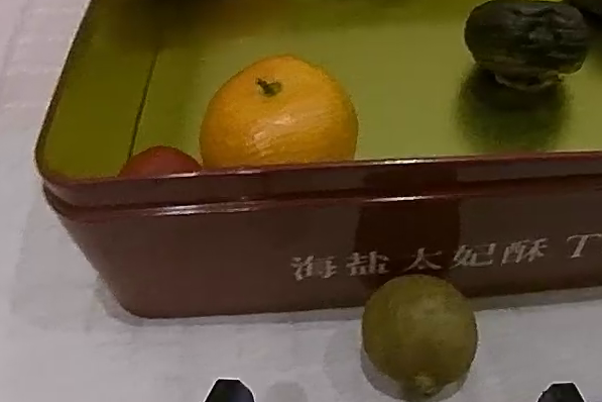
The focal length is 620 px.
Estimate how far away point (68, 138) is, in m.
0.128
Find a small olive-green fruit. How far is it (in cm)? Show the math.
Position in the image: (419, 330)
Endpoints: (377, 290), (462, 375)
Size in the image = √((462 − 377)² + (375 − 290)²) = 120 px
Real size ≈ 2.5 cm
Depth = focal length × real size / size in the image = 620 × 2.5 / 120 = 12.9 cm
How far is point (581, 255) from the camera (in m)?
0.140
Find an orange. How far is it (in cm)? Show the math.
Position in the image: (279, 111)
Endpoints: (204, 114), (352, 105)
Size in the image = √((352 − 204)² + (114 − 105)²) = 148 px
Real size ≈ 3.7 cm
Depth = focal length × real size / size in the image = 620 × 3.7 / 148 = 15.5 cm
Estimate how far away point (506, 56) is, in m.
0.175
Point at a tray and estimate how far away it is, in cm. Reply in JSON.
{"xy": [476, 184], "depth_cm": 11.6}
